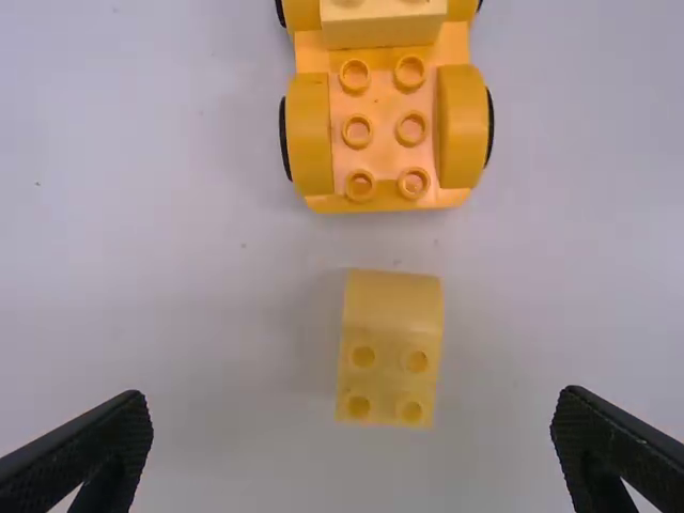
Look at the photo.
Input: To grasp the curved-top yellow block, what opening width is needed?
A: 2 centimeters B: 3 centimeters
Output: B
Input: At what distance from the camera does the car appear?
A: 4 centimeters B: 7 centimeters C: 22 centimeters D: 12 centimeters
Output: D
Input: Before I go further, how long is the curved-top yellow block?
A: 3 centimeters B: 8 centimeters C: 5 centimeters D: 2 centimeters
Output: C
